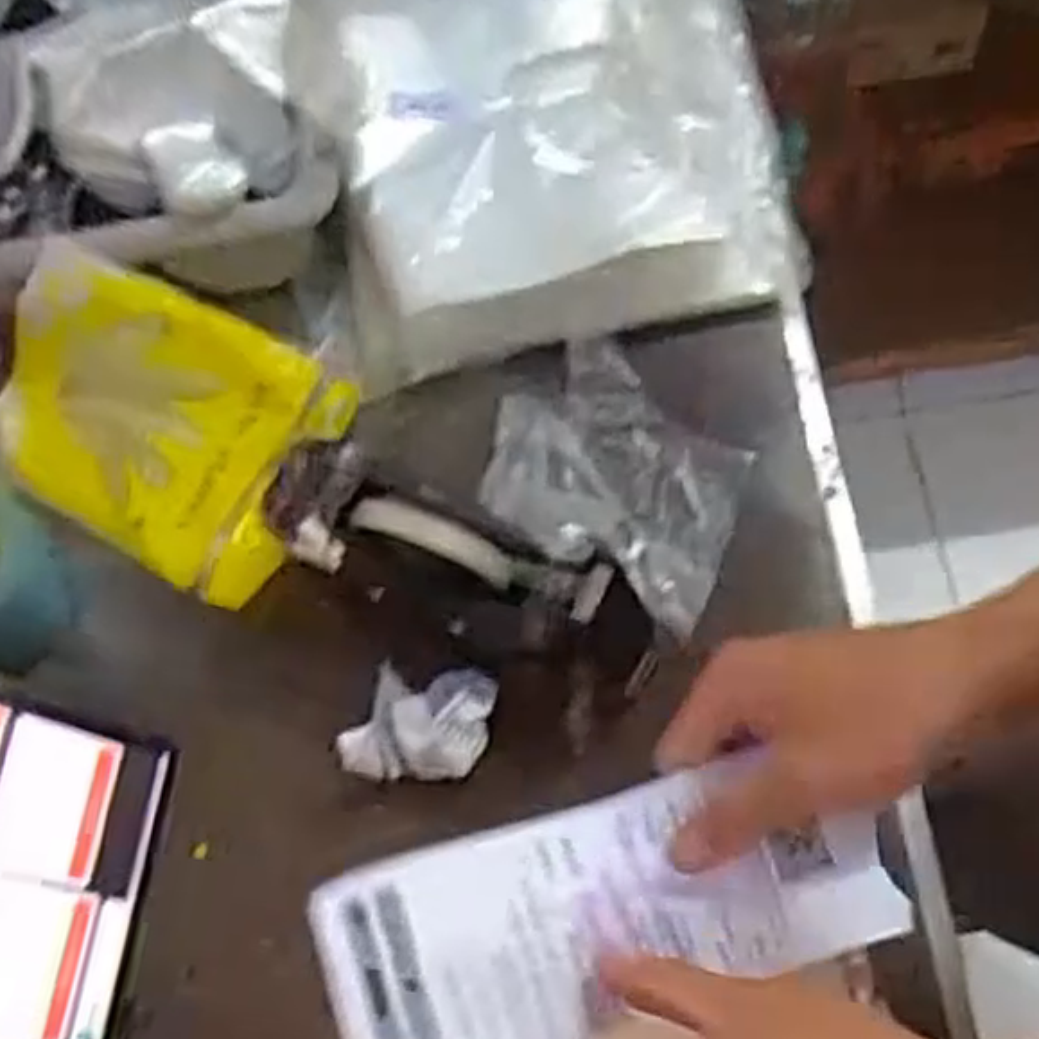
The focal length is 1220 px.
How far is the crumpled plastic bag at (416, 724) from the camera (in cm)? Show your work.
Endpoints: (336, 738), (490, 737)
Physical span: about 8.3 cm
Span in the image = sqrt((490 - 336)^2 + (738 - 737)^2) = 154 px
Distance from the camera = focal length * physical span / span in the image = 1220 * 8.3 / 154 = 65.8 cm
